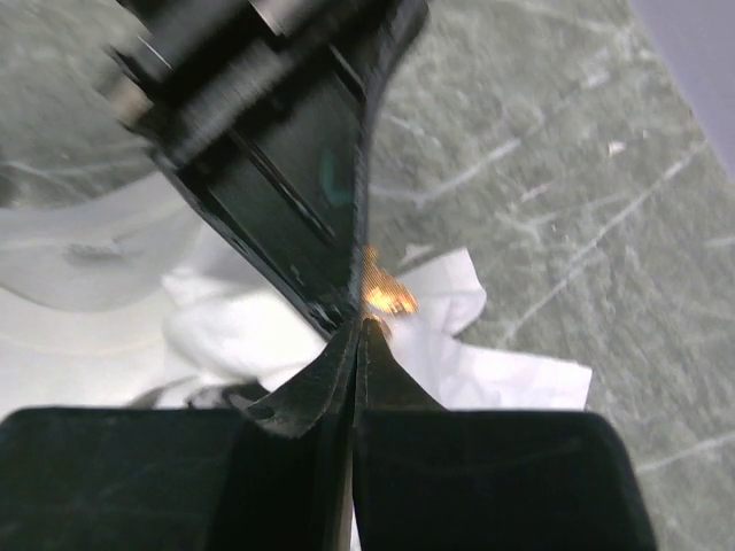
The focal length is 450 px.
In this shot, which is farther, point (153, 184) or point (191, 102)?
point (153, 184)

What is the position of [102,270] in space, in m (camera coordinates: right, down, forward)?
(-0.162, -0.002, 0.264)

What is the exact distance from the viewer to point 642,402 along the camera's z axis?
33.5 cm

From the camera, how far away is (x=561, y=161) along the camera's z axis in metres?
0.353

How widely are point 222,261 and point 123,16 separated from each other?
18.1cm

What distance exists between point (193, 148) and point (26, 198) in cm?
20.7

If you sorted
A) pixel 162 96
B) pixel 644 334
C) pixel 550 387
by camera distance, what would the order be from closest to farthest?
pixel 162 96, pixel 550 387, pixel 644 334

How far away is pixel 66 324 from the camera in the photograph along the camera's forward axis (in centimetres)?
25.7

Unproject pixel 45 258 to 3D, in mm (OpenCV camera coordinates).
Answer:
(-192, -8, 259)

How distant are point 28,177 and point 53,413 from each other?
1.012 ft

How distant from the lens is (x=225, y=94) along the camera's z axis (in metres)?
0.128

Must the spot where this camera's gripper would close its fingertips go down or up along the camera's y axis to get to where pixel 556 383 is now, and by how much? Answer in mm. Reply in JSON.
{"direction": "down", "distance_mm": 61}

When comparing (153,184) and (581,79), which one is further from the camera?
(581,79)

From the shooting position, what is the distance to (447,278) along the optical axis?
31.7 cm

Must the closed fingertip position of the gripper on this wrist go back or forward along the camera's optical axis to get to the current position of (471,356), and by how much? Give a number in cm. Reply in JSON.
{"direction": "forward", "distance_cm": 16.1}

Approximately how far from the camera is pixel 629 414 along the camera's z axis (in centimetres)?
33.1

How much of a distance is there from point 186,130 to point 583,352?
306 millimetres

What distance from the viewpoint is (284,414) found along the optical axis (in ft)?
0.241

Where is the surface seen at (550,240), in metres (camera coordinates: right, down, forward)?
(0.131, -0.025, 0.340)

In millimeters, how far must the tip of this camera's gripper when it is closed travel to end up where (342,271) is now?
20

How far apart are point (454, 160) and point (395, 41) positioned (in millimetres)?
209

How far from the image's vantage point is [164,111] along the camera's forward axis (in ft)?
0.414

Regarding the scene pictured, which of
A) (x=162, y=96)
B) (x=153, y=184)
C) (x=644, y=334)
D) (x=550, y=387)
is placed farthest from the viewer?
(x=644, y=334)

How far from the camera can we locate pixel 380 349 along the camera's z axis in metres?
0.112

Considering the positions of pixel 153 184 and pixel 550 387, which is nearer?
pixel 153 184

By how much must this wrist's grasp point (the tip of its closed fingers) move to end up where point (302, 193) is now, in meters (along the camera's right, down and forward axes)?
(-0.019, -0.045, -0.001)

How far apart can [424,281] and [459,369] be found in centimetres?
6.4
